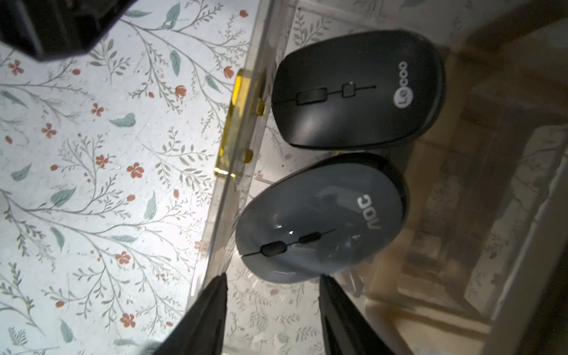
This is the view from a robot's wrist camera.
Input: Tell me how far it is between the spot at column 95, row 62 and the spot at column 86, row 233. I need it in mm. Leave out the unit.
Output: 170
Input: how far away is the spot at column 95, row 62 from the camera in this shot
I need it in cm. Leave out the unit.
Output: 19.9
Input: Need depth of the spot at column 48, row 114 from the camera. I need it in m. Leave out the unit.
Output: 0.203
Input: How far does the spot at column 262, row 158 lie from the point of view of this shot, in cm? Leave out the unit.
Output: 21.9
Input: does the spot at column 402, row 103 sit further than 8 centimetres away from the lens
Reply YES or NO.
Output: YES.
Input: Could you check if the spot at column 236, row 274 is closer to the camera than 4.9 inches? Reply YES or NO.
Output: NO.
